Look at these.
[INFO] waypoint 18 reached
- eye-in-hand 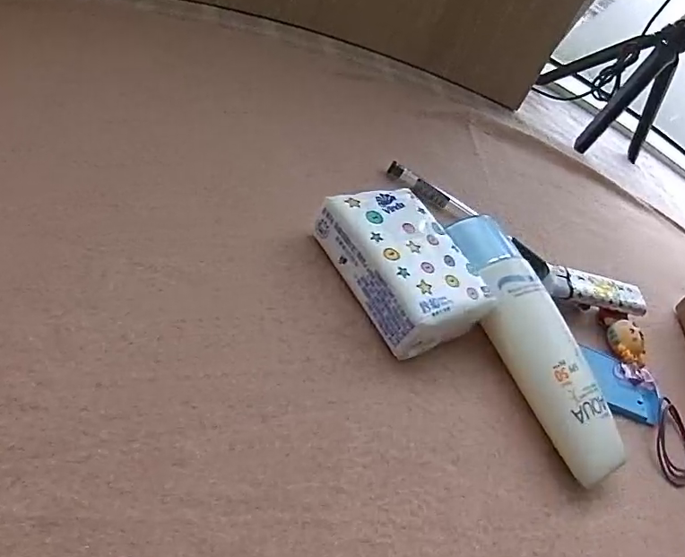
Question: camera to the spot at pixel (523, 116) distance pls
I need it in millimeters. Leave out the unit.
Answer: 497

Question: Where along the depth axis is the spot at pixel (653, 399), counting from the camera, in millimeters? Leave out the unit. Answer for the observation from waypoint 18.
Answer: 298

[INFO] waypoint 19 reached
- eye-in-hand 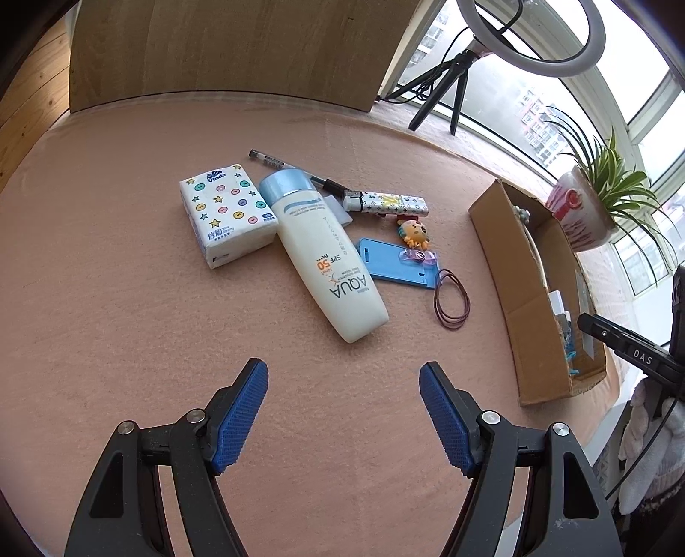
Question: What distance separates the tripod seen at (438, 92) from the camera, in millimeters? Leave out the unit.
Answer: 328

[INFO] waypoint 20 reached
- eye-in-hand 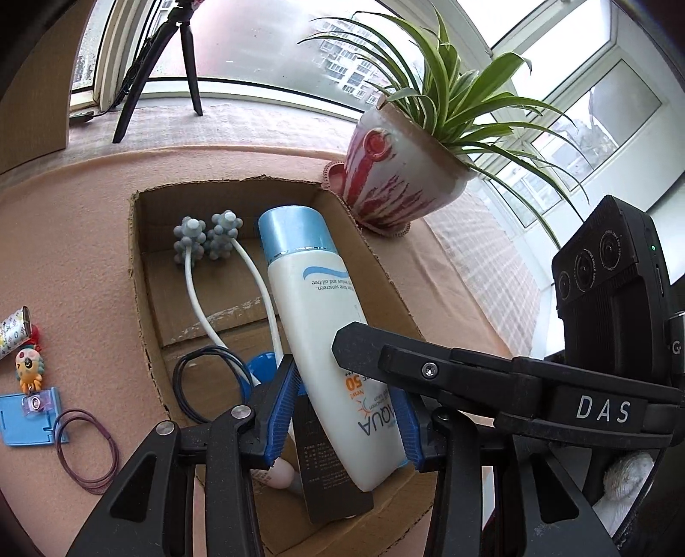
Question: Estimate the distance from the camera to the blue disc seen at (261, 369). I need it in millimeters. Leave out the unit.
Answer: 157

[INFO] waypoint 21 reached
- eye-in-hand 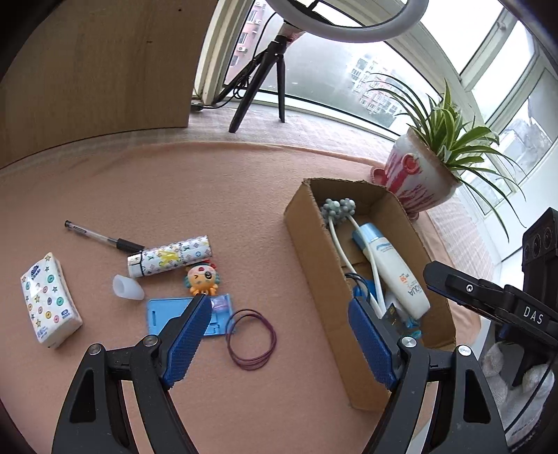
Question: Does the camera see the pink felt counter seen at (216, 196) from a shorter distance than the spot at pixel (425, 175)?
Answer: Yes.

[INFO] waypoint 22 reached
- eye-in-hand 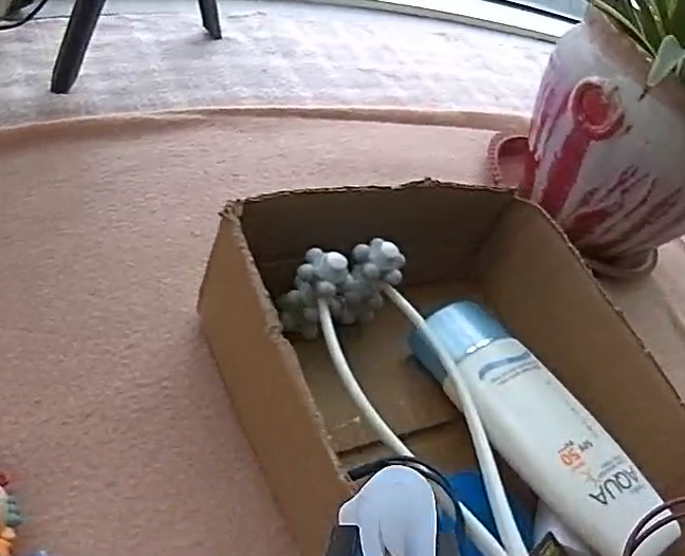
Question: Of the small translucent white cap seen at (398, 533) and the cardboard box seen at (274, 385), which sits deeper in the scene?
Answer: cardboard box

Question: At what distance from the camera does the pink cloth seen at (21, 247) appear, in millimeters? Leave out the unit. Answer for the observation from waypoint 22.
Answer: 271

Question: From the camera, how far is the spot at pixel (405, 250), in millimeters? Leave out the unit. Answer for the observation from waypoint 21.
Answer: 279

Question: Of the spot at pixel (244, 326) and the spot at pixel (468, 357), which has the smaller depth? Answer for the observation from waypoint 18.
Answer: spot at pixel (244, 326)

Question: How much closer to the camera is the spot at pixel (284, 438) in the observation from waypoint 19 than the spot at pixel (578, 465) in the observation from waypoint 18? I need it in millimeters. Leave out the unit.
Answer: 83

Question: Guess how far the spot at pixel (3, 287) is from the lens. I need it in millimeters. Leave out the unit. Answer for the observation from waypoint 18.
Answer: 177

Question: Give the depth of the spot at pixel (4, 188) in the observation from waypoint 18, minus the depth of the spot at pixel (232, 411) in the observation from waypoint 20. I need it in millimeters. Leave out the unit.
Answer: 131

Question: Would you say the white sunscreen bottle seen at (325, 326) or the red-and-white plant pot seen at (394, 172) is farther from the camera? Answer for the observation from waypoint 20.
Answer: red-and-white plant pot

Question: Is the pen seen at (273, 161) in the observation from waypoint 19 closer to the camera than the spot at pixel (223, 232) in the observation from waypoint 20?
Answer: No.

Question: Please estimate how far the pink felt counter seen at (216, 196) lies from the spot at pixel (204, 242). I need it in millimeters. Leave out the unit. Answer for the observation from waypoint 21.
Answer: 86

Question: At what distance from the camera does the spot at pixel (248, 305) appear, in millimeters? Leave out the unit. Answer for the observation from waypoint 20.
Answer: 192

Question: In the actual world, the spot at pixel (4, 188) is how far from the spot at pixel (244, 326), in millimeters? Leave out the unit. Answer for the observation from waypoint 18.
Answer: 124

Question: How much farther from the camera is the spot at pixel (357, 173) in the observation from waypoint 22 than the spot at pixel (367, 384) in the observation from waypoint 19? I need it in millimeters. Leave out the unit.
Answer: 224

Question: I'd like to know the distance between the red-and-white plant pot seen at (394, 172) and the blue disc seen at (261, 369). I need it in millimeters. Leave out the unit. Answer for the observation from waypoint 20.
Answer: 225

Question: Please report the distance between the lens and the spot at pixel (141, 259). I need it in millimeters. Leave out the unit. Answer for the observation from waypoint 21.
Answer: 159

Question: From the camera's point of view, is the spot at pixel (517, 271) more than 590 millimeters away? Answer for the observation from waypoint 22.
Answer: No.

